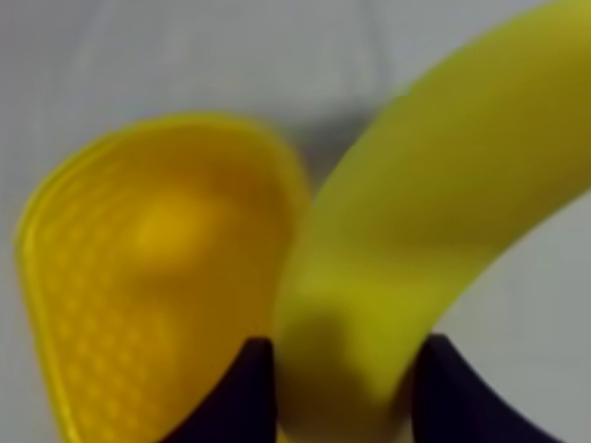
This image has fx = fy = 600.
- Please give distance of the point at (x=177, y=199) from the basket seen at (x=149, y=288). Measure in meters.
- 0.071 meters
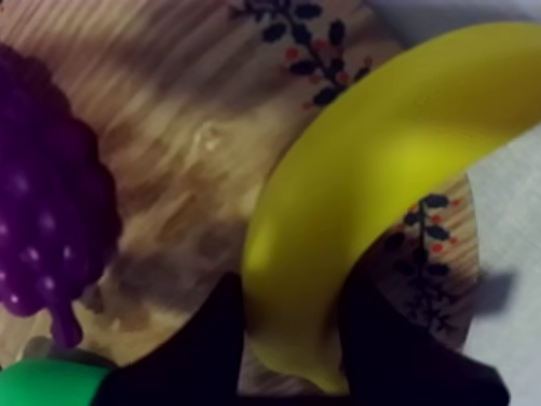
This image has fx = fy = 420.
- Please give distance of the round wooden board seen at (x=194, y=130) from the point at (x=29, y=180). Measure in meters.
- 0.060 meters
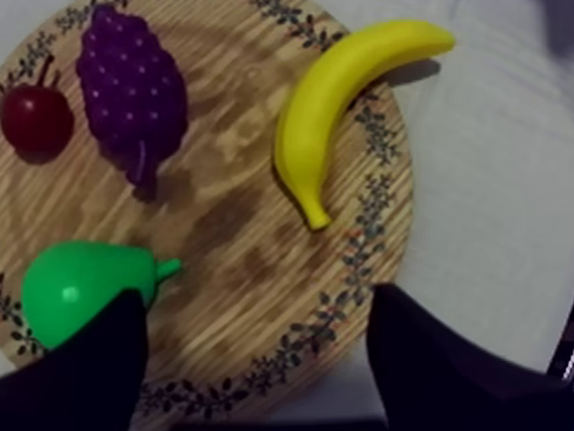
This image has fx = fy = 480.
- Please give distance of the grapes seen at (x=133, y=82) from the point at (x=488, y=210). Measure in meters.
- 0.248 meters
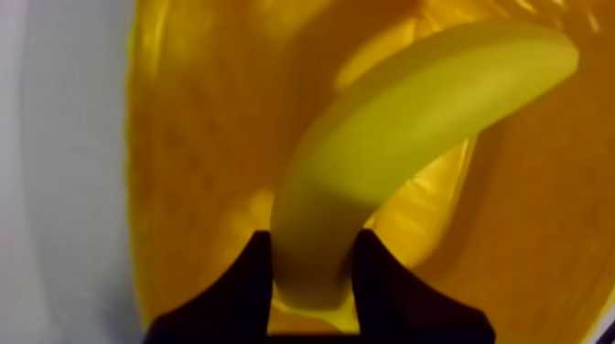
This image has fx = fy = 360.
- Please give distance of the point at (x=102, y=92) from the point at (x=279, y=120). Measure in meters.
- 0.144 meters
